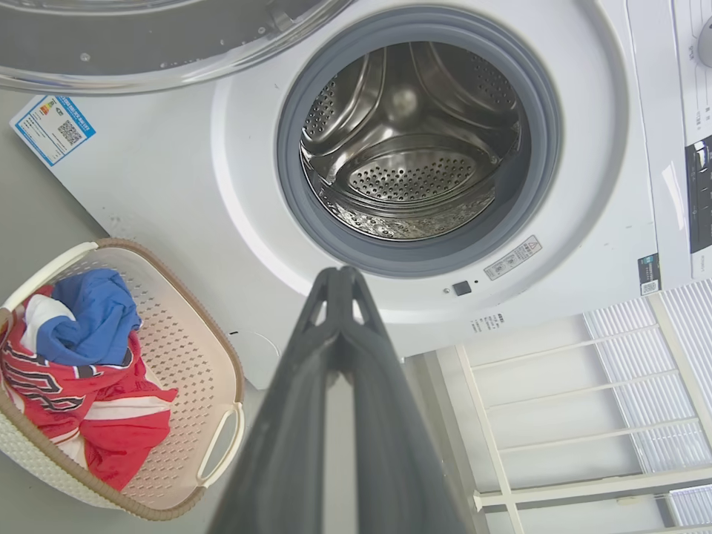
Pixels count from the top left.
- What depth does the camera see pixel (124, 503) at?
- That's 13.4 in.
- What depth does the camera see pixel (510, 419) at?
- That's 71.9 in.
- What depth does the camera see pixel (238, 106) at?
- That's 17.0 in.
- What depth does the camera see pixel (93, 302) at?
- That's 14.4 in.
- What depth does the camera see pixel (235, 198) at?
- That's 19.8 in.
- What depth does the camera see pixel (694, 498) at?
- That's 56.0 in.
